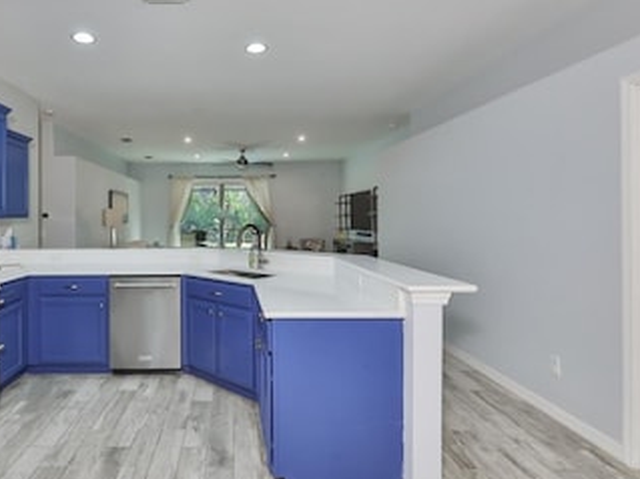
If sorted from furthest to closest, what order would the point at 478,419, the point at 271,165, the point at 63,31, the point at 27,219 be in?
the point at 271,165, the point at 27,219, the point at 478,419, the point at 63,31

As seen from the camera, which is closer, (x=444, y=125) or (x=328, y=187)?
(x=444, y=125)

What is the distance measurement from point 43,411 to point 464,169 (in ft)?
13.1

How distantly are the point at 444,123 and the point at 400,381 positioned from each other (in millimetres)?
3448

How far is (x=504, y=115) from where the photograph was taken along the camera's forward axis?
165 inches

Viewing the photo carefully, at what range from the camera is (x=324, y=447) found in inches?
102

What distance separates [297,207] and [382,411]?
923cm

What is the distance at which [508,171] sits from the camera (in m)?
4.19

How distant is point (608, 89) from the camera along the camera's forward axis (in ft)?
10.5

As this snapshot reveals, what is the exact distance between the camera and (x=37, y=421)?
303 centimetres

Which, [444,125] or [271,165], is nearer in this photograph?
[444,125]

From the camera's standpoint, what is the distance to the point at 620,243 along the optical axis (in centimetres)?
322

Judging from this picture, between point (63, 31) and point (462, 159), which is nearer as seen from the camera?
point (63, 31)

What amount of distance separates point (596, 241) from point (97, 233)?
585 centimetres

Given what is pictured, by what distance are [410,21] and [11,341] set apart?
375 centimetres

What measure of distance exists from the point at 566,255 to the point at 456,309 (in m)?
1.64

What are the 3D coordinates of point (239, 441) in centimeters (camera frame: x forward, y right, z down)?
(306, -52, 118)

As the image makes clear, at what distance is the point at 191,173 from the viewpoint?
36.4 ft

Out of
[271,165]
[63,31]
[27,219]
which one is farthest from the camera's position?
[271,165]

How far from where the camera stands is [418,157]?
5871 mm

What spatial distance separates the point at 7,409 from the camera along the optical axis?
3.16m

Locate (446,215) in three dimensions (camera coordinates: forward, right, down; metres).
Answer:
(5.24, 1.12, -0.27)

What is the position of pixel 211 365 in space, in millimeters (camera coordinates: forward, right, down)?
(3981, -899, 988)
